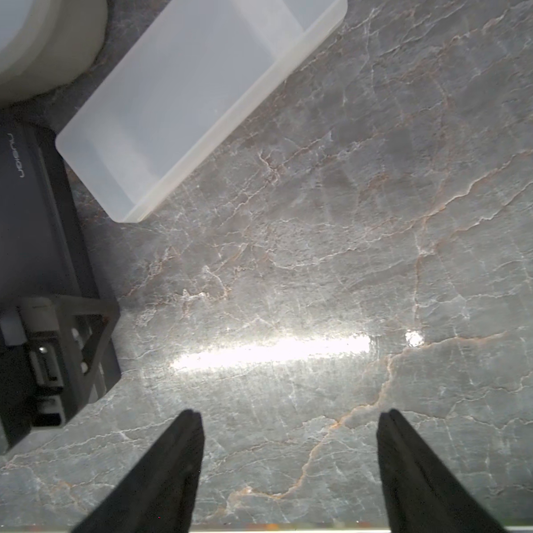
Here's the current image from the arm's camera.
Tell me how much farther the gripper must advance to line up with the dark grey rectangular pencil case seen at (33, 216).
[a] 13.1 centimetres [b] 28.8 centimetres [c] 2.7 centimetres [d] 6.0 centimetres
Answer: [a]
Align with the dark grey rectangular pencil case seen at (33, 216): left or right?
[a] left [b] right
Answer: [a]
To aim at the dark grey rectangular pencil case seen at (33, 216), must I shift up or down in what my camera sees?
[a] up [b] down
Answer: [a]
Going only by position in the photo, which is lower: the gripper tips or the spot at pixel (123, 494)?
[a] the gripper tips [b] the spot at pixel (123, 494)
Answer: [b]
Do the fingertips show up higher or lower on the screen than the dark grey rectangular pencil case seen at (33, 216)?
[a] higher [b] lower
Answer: [b]
